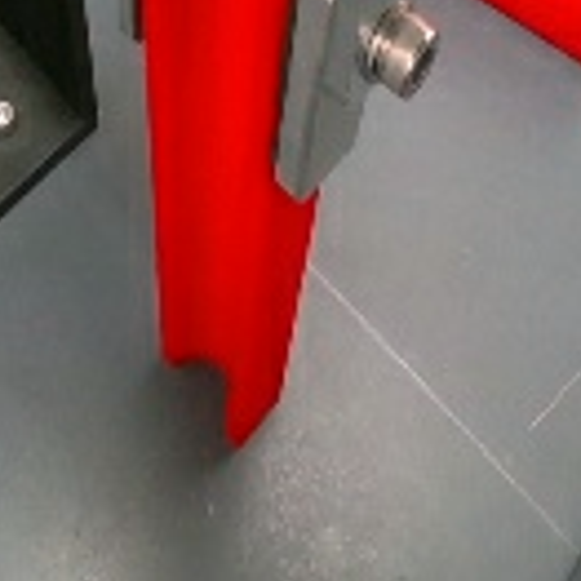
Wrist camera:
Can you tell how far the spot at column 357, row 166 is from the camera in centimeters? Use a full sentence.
The depth at the spot at column 357, row 166 is 29.1 cm.
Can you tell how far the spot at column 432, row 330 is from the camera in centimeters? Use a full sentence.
The depth at the spot at column 432, row 330 is 26.6 cm.
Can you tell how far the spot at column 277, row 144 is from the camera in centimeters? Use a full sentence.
The depth at the spot at column 277, row 144 is 15.1 cm.
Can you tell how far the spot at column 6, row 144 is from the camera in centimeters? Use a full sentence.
The depth at the spot at column 6, row 144 is 26.4 cm.
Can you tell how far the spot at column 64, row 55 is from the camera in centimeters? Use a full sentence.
The depth at the spot at column 64, row 55 is 25.6 cm.
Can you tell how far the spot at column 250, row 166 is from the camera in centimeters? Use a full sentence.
The depth at the spot at column 250, row 166 is 15.8 cm.
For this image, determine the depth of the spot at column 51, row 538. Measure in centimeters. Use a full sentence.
The estimated depth of the spot at column 51, row 538 from the camera is 21.8 cm.
